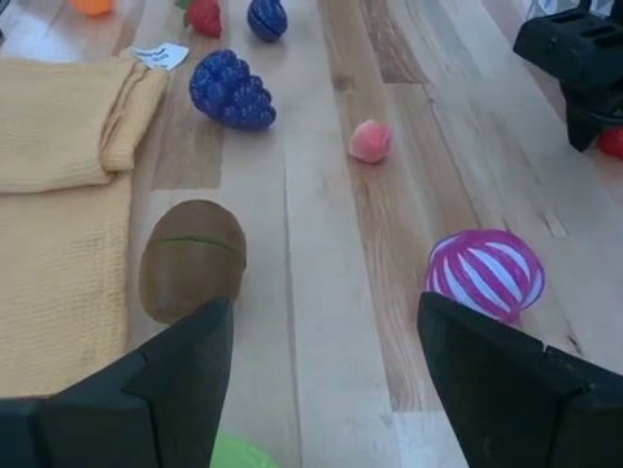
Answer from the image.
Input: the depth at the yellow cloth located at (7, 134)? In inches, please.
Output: Depth: 11.1 in.
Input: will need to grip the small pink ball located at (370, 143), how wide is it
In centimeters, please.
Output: Roughly 2.7 cm.
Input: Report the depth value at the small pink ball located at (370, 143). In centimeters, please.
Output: The small pink ball located at (370, 143) sits about 28.2 cm away.
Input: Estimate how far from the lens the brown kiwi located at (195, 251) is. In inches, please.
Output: Maybe 7.7 in.
